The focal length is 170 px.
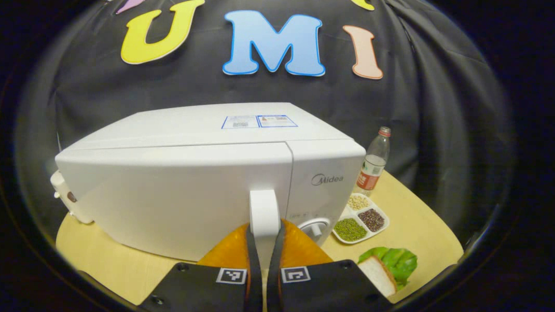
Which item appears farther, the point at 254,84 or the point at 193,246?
the point at 254,84

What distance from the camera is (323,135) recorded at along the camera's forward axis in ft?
0.54

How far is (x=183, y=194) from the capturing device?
12.2 centimetres

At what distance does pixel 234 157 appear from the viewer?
117 millimetres

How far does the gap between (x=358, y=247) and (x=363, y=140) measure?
0.53 metres

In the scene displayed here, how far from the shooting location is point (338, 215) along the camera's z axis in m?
0.18

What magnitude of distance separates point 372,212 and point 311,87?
1.604ft

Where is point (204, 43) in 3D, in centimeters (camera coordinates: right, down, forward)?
(-22.7, -41.1, 37.7)

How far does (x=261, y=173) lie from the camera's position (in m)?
0.12

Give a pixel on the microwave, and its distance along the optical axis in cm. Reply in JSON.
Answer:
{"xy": [199, 176], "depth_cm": 11.6}

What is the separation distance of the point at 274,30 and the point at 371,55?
1.382ft

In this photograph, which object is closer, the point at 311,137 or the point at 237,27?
the point at 311,137

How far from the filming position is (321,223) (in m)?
0.17

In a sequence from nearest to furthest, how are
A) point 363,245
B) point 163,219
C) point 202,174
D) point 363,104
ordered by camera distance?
point 202,174, point 163,219, point 363,245, point 363,104

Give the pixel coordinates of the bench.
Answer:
[101, 264]

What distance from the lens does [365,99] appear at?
57.9cm

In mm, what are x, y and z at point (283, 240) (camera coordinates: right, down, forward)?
(6, 70, 107)

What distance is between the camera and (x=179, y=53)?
366mm

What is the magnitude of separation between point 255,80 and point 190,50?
0.26m
